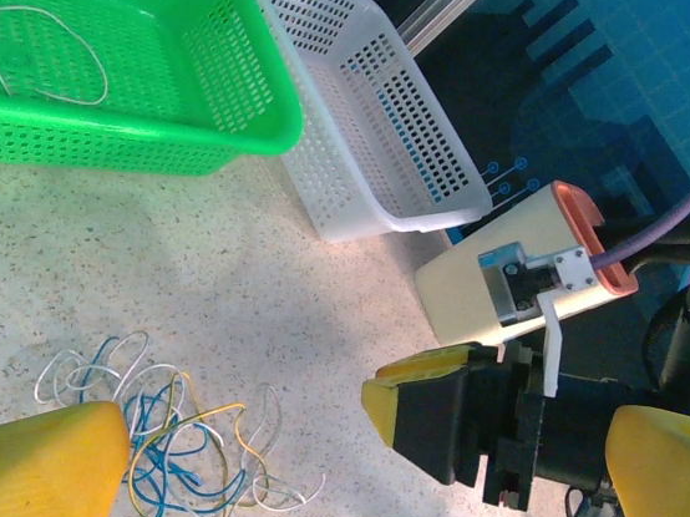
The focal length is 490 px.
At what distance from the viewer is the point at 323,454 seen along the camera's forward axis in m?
0.398

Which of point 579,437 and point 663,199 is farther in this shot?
point 663,199

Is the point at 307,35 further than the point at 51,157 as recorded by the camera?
Yes

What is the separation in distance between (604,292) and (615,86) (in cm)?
31.7

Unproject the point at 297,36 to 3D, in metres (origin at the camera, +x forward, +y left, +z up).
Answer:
(0.632, 0.063, 0.291)

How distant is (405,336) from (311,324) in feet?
0.439

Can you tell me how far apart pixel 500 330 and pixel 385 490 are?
215 millimetres

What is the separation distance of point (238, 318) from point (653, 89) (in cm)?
57.2

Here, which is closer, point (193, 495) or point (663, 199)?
point (193, 495)

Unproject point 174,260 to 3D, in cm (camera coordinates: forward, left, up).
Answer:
(38.9, 13.5, -0.2)

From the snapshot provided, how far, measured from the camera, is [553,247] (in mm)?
479

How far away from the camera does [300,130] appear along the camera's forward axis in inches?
16.43

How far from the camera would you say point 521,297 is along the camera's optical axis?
0.242m

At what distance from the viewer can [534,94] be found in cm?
68.1

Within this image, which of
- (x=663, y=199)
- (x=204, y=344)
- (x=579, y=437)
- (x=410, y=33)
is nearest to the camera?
(x=579, y=437)

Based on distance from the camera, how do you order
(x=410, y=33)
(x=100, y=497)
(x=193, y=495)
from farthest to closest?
(x=410, y=33), (x=193, y=495), (x=100, y=497)

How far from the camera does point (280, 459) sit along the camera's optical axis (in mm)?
370

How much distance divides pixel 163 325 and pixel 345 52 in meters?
0.498

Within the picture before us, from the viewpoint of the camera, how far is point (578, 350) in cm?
68.0

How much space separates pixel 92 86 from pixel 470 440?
397mm

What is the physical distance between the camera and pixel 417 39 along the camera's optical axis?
76.2cm

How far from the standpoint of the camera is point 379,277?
1.840 ft

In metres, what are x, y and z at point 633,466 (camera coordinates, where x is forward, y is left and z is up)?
(0.084, -0.051, -0.037)
